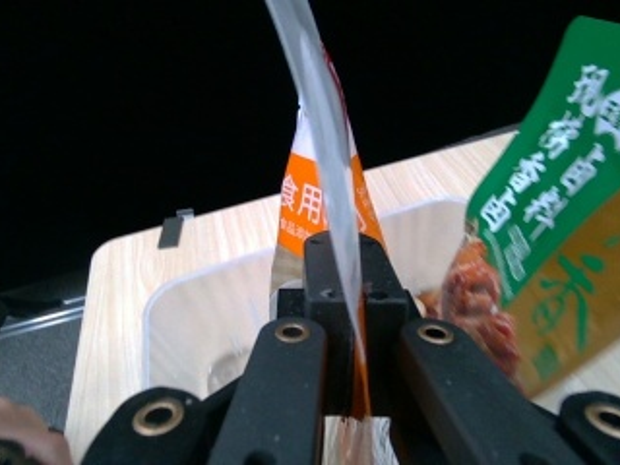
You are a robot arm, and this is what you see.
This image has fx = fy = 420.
> Give me the depth of the spot at pixel (252, 237).
[A] 72.0 cm
[B] 43.4 cm
[C] 26.1 cm
[B]
> Determine the distance from the green packet at (597, 185) to the spot at pixel (495, 239).
[A] 7.9 cm
[B] 14.5 cm
[A]
> How far from the camera would you say the green packet at (597, 185) is?
[A] 18.0 cm
[B] 8.5 cm
[C] 4.0 cm
[A]
> How far does the spot at pixel (495, 239) lie from the point of view of this shot?
[A] 25.5 cm
[B] 44.2 cm
[A]
> If you measured straight from the spot at pixel (16, 382) to the spot at pixel (252, 237) with a ruler, what would you get?
[A] 33.1 cm
[B] 104.1 cm
[C] 18.7 cm
[D] 58.7 cm
[B]
